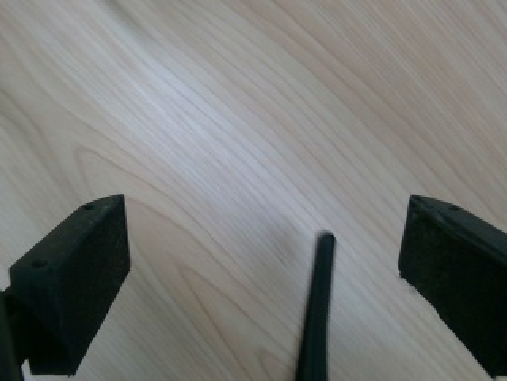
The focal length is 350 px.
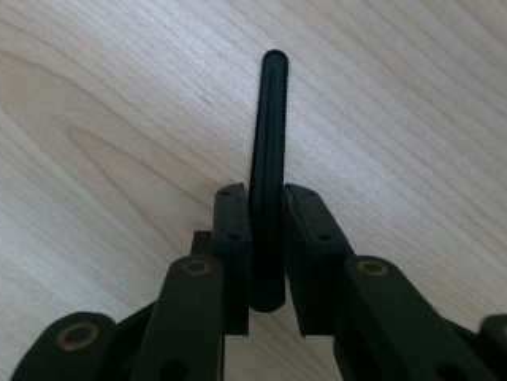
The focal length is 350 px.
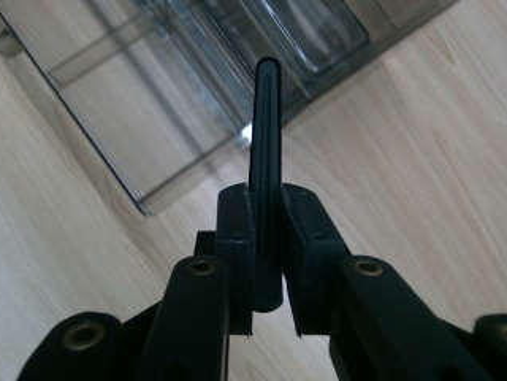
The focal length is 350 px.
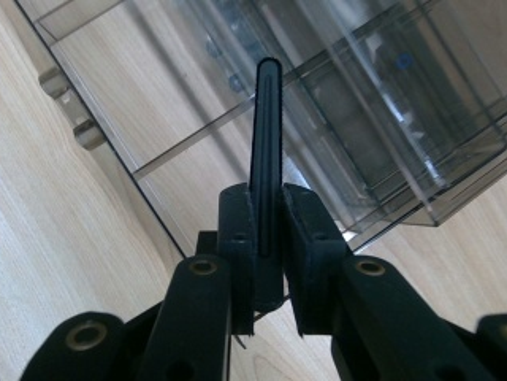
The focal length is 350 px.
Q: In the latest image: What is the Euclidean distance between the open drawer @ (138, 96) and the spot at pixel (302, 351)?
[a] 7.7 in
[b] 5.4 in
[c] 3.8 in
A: a
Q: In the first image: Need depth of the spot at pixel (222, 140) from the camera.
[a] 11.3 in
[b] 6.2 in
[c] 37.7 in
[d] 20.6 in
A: b
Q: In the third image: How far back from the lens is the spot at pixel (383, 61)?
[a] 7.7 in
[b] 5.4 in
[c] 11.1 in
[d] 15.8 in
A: c
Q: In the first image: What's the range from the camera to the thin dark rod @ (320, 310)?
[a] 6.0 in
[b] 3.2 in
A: a
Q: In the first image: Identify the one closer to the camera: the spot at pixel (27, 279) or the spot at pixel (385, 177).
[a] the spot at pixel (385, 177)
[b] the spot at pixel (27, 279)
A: b
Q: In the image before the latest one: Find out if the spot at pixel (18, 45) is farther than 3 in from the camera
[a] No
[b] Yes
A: b
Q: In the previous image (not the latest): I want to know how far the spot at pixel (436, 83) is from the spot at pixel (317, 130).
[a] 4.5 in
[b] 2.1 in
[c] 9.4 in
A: a
